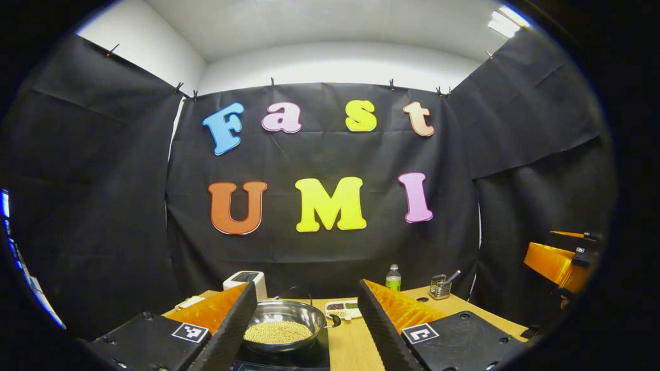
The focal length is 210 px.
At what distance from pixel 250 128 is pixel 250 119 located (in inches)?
2.87

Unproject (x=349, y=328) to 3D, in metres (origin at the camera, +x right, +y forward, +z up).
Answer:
(0.071, 0.478, -0.495)

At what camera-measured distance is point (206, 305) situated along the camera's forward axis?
0.088 m

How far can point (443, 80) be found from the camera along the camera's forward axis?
1375 millimetres

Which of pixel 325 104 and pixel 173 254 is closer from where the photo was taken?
pixel 173 254

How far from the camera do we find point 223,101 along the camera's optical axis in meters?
1.116

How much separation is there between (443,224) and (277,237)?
0.869 meters

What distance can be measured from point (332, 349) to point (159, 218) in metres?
1.028

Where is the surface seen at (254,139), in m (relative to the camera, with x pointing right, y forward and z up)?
(-0.415, 1.057, 0.299)

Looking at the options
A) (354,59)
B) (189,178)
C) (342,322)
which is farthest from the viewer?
(354,59)

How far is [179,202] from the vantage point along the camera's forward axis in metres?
0.888

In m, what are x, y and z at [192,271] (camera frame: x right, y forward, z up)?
(-0.714, 0.796, -0.510)

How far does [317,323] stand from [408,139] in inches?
42.19

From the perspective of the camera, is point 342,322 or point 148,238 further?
point 148,238

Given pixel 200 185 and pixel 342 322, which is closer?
pixel 342 322

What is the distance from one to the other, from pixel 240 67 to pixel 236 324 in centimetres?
212.2

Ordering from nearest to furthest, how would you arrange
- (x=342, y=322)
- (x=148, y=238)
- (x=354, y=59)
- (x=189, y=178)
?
(x=342, y=322)
(x=148, y=238)
(x=189, y=178)
(x=354, y=59)

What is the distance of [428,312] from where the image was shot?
3.38 inches

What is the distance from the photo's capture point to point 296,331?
1.368ft

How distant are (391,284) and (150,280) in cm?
108.1

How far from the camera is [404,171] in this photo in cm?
104.1

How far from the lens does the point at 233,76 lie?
1.468m

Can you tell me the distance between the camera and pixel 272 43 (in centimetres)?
161.4
